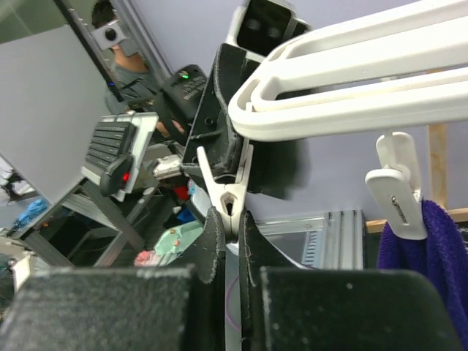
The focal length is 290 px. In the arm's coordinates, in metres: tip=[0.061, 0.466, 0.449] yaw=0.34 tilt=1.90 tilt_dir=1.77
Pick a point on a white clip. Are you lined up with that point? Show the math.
White clip: pixel (224, 195)
Spot straight below the gripper: (233, 215)
Offset right in the picture ≈ 0.002 m
Offset up in the picture ≈ -0.001 m
Picture right, in the arm's axes = (cos(yaw), sin(yaw)) = (cos(0.34), sin(0.34)) = (0.943, 0.333)
Picture up, in the arm's axes = (-sin(yaw), cos(yaw)) = (-0.333, 0.943)
Move = offset right * picture right + offset up * picture up = 0.002 * (0.943, 0.333) + (-0.001) * (-0.333, 0.943) = (0.002, 0.000) m
Target = tip + move = (0.061, 0.466) + (0.002, 0.000) = (0.063, 0.466) m
Distance to move = sqrt(0.002^2 + 0.000^2) = 0.002 m
Lined up (within 0.02 m)? 0.002 < 0.02, so yes
